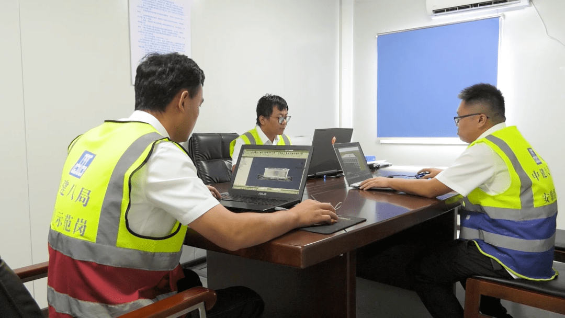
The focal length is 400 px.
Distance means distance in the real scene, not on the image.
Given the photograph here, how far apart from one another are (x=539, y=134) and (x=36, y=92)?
4.38 metres

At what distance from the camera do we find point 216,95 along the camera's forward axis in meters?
3.58

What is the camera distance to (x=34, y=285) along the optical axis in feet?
7.85

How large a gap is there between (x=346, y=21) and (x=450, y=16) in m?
1.30

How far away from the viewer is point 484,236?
174cm

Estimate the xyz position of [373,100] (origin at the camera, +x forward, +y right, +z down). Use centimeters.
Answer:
(510, 116, -74)

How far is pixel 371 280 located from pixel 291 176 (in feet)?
5.04

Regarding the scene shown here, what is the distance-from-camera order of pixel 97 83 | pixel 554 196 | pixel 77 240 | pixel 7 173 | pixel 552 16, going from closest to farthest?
pixel 77 240, pixel 554 196, pixel 7 173, pixel 97 83, pixel 552 16

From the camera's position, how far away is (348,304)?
55.3 inches

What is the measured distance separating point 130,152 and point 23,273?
0.57 meters

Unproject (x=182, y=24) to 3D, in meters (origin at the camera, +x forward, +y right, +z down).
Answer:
(3.24, -0.81, -1.09)

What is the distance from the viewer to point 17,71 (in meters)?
2.28

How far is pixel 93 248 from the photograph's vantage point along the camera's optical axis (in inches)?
40.3

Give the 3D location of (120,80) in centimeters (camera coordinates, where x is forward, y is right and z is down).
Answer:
(285, -116, -56)

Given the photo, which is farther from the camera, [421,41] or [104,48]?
[421,41]

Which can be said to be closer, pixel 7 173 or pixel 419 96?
pixel 7 173

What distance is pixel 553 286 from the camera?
4.92 ft

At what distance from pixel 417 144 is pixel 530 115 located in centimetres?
117

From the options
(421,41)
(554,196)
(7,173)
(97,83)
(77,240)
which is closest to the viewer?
(77,240)

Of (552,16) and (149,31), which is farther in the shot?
(552,16)

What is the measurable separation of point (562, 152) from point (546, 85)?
0.67 meters

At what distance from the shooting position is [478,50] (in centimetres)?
428

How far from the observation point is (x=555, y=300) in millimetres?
1417
